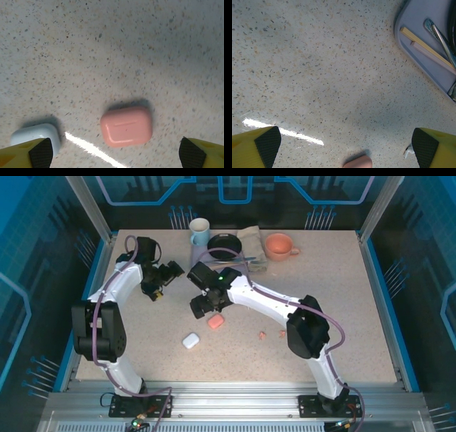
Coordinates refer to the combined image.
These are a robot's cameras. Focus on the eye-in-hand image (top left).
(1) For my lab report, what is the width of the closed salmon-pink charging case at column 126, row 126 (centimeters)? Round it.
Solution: 6 cm.
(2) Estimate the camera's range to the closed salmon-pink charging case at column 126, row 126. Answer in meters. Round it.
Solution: 0.17 m.
